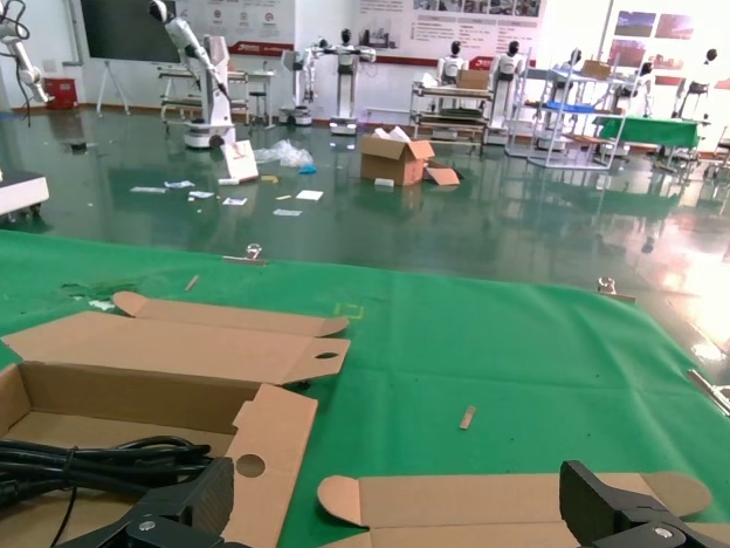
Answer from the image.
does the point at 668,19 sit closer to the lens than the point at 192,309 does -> no
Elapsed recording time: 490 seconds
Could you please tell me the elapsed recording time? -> The elapsed recording time is 490 seconds.
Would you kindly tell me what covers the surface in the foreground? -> The surface in the foreground is covered with a green cloth or mat.
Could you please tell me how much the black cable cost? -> I'm afraid the photo can't show what the cable cost.
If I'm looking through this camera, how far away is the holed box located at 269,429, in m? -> about 0.34 m
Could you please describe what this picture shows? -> Open cardboard packaging and a bundled black cable lie on a green-covered surface between two dark gripper fingers, with several robots, shelves and scattered litter in a large room beyond.
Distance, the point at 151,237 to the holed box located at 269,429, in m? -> about 2.78 m
